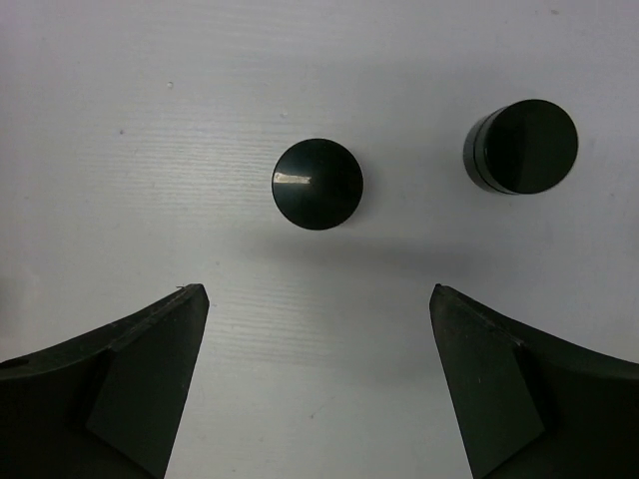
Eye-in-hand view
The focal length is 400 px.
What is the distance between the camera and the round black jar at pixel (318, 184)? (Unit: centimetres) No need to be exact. It's 19 cm away.
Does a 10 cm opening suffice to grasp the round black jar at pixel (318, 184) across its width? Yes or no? yes
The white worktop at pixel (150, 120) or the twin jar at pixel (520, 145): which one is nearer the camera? Pretty sure it's the twin jar.
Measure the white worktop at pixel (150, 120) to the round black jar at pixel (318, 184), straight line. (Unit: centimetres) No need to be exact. Looks like 11 cm.
